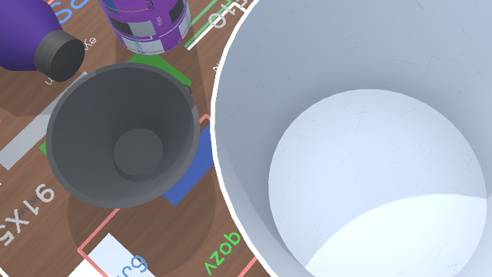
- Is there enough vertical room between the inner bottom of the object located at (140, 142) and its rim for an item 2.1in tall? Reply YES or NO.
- NO
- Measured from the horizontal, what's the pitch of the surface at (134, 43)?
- Roughly 90 degrees
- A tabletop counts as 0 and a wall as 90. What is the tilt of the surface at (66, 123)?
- Roughly 59 degrees
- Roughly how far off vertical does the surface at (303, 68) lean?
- Roughly 11 degrees
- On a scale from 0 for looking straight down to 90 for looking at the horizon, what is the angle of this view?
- Roughly 19 degrees
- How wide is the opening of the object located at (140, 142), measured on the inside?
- Roughly 3.2in
